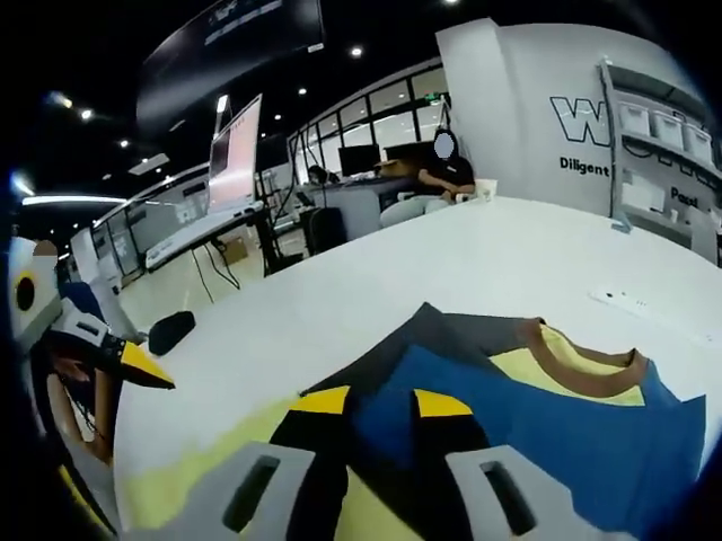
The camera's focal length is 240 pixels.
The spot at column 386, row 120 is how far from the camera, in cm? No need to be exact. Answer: 333 cm
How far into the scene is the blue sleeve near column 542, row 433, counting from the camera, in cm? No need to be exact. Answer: 10 cm
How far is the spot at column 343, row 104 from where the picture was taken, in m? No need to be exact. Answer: 3.75 m
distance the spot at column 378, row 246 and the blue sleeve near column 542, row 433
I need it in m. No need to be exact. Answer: 0.42 m
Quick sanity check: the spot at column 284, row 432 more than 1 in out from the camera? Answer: yes
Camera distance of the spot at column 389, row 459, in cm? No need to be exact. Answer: 11 cm
